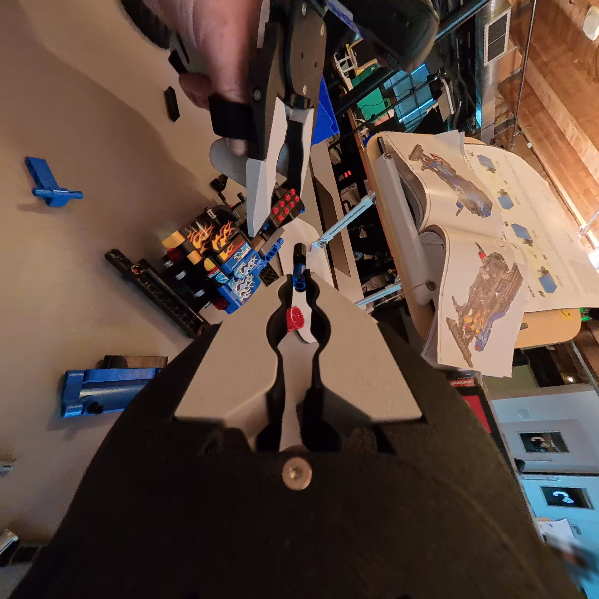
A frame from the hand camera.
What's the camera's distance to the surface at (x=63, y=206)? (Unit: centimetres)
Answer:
Roughly 16.9 cm from the viewpoint.
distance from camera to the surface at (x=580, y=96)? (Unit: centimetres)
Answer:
I'd say 359.2 cm.
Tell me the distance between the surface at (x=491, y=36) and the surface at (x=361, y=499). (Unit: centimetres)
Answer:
They're about 657.3 cm apart.
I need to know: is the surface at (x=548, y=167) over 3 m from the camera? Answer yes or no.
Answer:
yes
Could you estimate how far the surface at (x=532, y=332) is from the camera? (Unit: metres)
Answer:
0.303 m.
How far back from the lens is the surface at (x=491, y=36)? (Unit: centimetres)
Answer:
Close to 402.1 cm.
